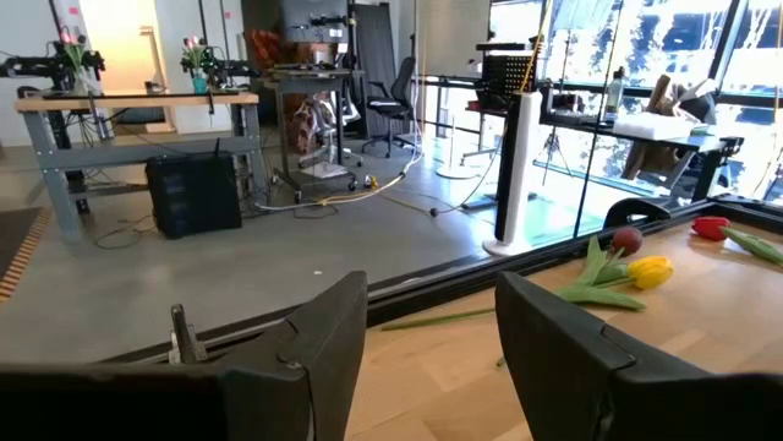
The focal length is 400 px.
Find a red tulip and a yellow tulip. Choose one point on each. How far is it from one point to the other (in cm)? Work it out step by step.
Red tulip: pixel (707, 224), depth ≈ 56.8 cm
Yellow tulip: pixel (651, 270), depth ≈ 43.0 cm
Gap across the image ≈ 18.0 cm
Depth gap = 56.8 - 43.0 = 13.8 cm
Straight-line distance = √(gap across the image² + depth gap²) = √(18.0² + 13.8²) = 22.7 cm
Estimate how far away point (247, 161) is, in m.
3.080
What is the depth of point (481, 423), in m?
0.275
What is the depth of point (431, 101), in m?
4.685
